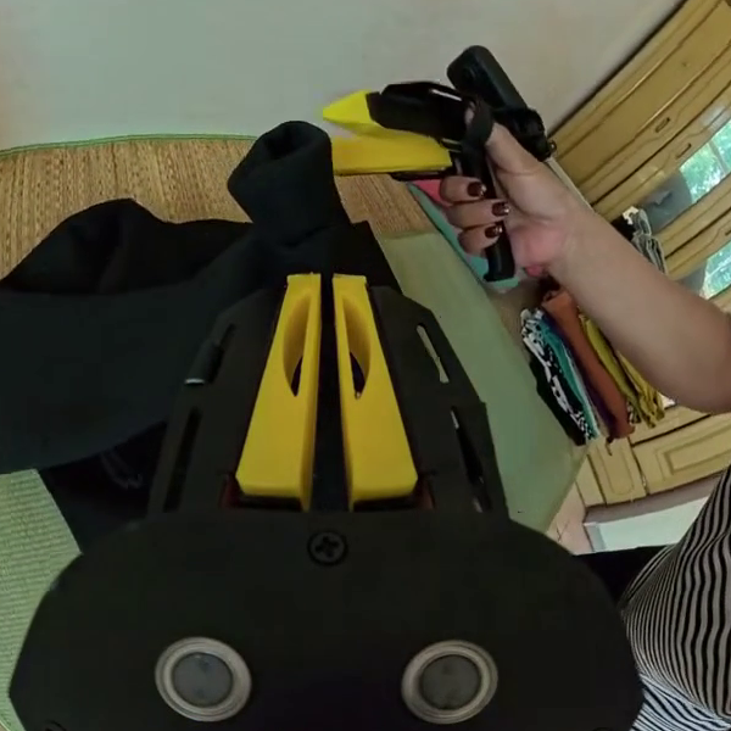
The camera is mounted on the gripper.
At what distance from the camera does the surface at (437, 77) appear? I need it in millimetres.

From the viewpoint of this photo, the surface at (437, 77) is 602mm away.

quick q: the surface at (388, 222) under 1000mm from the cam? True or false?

True.

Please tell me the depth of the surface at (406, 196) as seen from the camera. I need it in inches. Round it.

From the lens, the surface at (406, 196) is about 30in away.

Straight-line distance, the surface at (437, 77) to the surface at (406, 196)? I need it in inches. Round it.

distance from the surface at (437, 77) to the surface at (406, 196) is roughly 12in

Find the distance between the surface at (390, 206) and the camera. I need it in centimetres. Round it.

In this image, the depth of the surface at (390, 206) is roughly 71cm.

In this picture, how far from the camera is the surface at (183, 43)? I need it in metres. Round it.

The surface at (183, 43) is at a depth of 0.28m.

